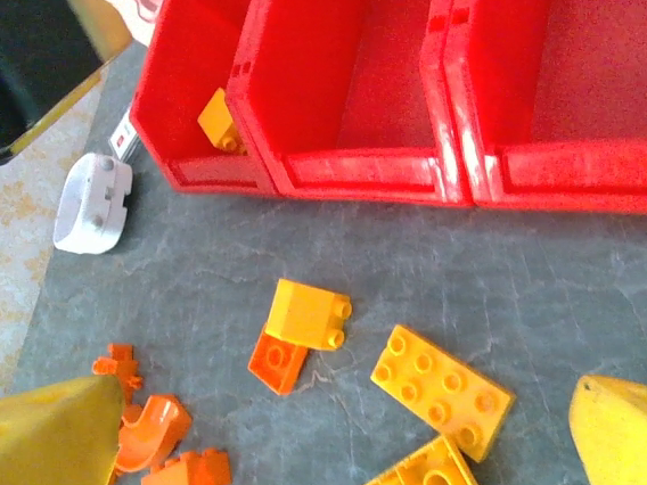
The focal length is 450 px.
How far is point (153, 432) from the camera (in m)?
0.31
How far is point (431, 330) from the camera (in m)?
0.22
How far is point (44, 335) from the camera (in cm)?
48.9
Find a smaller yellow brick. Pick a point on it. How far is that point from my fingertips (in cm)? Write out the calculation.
Where the fingertips would meet: pixel (348, 397), depth ≈ 9.3 cm
Smaller yellow brick: pixel (308, 315), depth ≈ 24.3 cm
Ahead = object depth - fingertip depth = 24.3 - 9.3 = 15.0 cm
Right of the fingertips ≈ -2.1 cm
Down from the fingertips ≈ 1.2 cm
Distance = sqrt(ahead^2 + right^2 + down^2) = sqrt(15.0^2 + (-2.1)^2 + 1.2^2) = 15.2 cm
